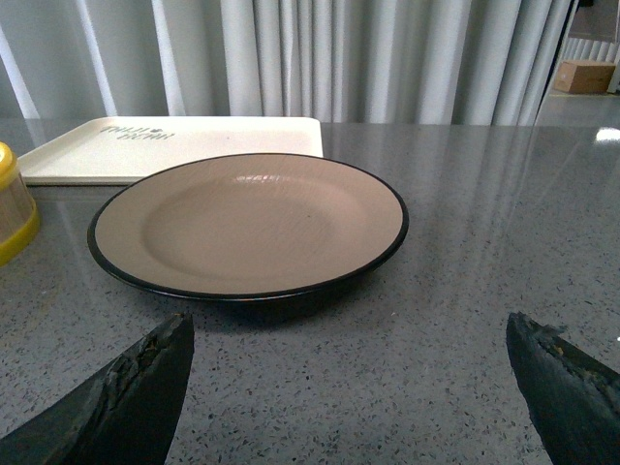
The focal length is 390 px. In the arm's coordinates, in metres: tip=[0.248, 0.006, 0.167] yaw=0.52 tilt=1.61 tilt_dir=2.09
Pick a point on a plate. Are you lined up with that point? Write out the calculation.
Plate: at (255, 227)
Spot straight below the gripper: below the picture
Offset right in the picture ≈ -0.057 m
Offset up in the picture ≈ 0.205 m
Picture right, in the arm's axes = (cos(yaw), sin(yaw)) = (cos(0.52), sin(0.52)) = (0.868, 0.497)
Picture up, in the arm's axes = (-sin(yaw), cos(yaw)) = (-0.497, 0.868)
Move = offset right × picture right + offset up × picture up = -0.057 × (0.868, 0.497) + 0.205 × (-0.497, 0.868) = (-0.151, 0.150) m
New position = tip + move = (0.248, 0.006) + (-0.151, 0.150) = (0.097, 0.156) m
Length of the move = √((-0.151)² + 0.150²) = 0.213 m
Lined up (within 0.02 m)? 0.213 ≥ 0.02, so no
